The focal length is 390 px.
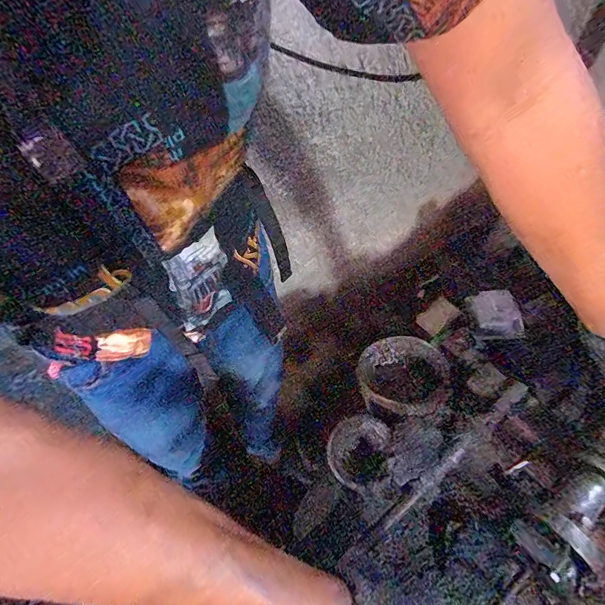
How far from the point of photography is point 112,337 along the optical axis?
17.71 inches

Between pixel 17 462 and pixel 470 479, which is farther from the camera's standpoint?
pixel 470 479

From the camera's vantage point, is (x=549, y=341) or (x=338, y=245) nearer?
(x=549, y=341)

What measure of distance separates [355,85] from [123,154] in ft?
2.41

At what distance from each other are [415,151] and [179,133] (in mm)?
982

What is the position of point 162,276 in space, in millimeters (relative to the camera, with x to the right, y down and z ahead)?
(-141, -26, 393)

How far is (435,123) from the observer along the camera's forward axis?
1022 millimetres

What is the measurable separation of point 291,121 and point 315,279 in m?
0.49

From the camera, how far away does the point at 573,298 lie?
1.111 feet

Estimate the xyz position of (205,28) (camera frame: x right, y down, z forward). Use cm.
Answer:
(-4.5, -12.8, 18.1)

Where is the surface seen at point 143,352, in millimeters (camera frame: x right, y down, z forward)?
(-192, 61, 470)

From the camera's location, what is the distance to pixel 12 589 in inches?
7.48

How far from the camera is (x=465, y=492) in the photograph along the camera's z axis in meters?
0.49

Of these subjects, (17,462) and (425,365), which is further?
(425,365)

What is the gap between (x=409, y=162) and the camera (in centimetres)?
107.7

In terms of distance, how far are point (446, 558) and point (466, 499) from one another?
7.2 cm

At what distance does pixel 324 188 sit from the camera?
966mm

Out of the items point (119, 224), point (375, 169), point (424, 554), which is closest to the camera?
point (119, 224)

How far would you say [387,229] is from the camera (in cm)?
122.2

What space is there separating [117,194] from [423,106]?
3.060 feet

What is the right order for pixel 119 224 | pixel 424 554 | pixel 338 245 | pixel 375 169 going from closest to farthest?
pixel 119 224
pixel 424 554
pixel 375 169
pixel 338 245

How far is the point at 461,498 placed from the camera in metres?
0.49

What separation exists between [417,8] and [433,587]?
0.56 metres
